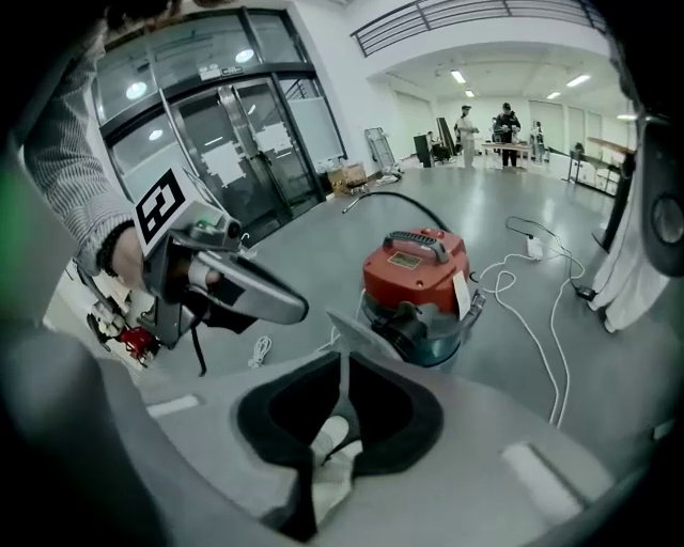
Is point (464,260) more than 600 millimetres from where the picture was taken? no
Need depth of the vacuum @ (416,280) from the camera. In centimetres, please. ~26.6 centimetres
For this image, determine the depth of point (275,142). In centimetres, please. ~195.5 centimetres
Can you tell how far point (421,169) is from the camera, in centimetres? ~300.6 centimetres
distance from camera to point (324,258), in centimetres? ~130.3 centimetres
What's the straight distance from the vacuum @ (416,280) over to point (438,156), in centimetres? ~608.7 centimetres
